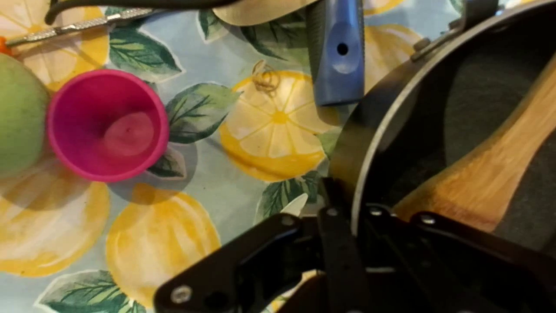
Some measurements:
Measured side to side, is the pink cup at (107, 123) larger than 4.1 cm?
Yes.
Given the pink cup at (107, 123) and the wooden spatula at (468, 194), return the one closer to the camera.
The wooden spatula.
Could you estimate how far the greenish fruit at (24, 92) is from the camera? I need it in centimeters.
15.1 cm.
